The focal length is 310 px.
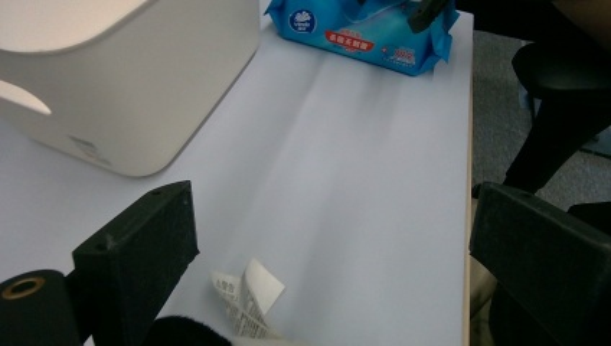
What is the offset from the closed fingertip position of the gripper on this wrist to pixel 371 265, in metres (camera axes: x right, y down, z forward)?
(0.046, 0.071, 0.151)

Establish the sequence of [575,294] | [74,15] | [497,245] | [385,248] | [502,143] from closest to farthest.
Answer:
[575,294] → [497,245] → [74,15] → [385,248] → [502,143]

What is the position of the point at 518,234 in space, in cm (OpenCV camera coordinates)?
(5.4, 1.6, 8.0)

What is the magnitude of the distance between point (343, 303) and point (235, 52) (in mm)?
277

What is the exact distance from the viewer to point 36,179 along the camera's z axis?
0.957 feet

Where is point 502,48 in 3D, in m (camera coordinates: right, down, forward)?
(0.976, -0.621, 1.540)

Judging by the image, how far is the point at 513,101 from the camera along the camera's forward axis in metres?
1.35

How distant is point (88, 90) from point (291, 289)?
0.20m

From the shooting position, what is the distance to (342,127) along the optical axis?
0.34 m

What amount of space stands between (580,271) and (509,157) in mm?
1349

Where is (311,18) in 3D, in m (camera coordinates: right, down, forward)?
(0.008, -0.189, 0.379)

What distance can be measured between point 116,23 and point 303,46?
26.5 cm

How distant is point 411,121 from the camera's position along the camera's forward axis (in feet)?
1.16

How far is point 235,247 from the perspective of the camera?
10.53 inches

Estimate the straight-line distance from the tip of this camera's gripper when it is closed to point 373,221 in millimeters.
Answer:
184

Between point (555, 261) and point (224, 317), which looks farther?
point (224, 317)

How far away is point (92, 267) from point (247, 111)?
30.1cm

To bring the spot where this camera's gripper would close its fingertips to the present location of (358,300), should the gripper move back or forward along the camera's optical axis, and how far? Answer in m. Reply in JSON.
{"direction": "forward", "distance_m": 0.136}

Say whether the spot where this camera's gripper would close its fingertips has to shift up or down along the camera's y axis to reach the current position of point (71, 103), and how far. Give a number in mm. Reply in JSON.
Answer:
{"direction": "up", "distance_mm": 54}

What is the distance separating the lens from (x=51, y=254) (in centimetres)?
25.6

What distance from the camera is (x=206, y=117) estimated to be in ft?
1.12

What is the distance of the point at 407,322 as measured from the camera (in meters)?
0.24

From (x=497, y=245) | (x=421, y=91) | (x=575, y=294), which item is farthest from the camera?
(x=421, y=91)

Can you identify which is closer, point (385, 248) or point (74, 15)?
point (74, 15)

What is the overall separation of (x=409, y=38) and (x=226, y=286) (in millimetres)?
323

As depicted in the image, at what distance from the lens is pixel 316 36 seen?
39.4 centimetres

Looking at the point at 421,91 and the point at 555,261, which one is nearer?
the point at 555,261
